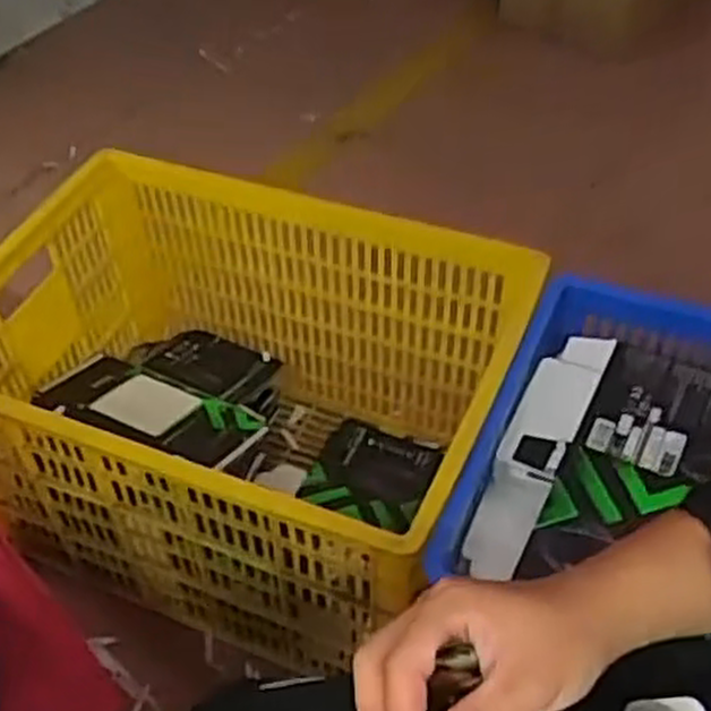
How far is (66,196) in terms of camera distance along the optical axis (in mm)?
1265

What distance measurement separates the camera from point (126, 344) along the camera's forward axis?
1.533 metres

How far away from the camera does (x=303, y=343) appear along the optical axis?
1488 millimetres

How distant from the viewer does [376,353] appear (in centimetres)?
144.3

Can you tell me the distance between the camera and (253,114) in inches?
98.49

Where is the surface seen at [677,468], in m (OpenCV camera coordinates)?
(0.347, 0.123, 0.996)

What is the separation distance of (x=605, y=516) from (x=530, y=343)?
0.852 ft

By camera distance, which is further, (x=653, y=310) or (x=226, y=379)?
(x=226, y=379)

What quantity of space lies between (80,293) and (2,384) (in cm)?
21.4

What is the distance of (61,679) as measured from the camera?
111.1cm

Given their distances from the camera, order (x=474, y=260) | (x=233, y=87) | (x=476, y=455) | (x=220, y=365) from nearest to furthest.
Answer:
(x=476, y=455)
(x=474, y=260)
(x=220, y=365)
(x=233, y=87)

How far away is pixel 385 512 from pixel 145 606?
1.238 feet

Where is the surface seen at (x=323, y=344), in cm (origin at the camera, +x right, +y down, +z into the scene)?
(-5.3, -1.7, 147.1)

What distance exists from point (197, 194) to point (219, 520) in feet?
1.691

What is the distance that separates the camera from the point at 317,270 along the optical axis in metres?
1.353

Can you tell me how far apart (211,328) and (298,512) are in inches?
29.02

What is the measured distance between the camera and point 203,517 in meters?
1.029

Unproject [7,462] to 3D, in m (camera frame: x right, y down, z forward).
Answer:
(-0.458, 0.140, 1.156)

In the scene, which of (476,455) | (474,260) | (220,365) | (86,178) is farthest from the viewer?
(220,365)

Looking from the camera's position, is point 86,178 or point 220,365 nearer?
point 86,178

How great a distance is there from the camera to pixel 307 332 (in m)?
1.468

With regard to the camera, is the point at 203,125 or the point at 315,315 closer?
the point at 315,315

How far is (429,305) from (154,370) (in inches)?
17.53
